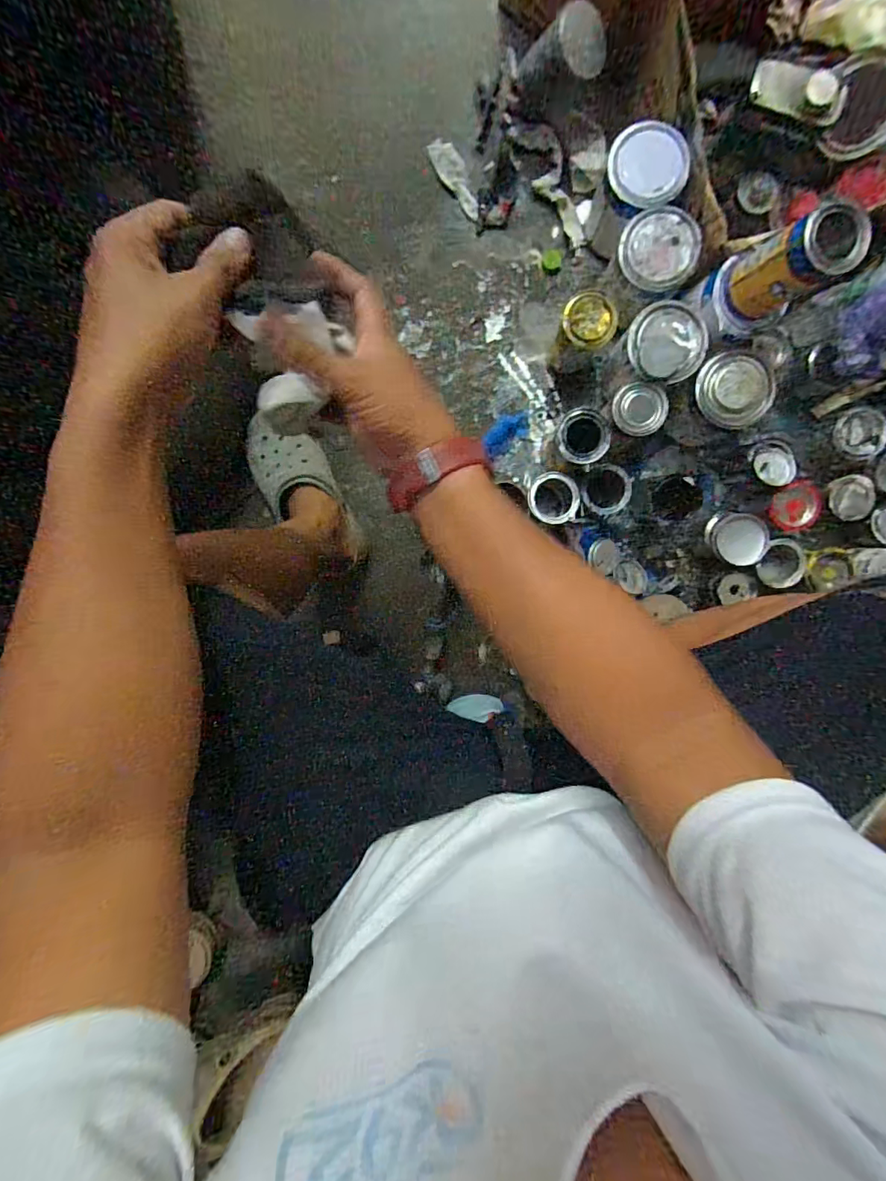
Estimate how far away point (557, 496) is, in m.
0.740
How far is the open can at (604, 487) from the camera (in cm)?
77.9
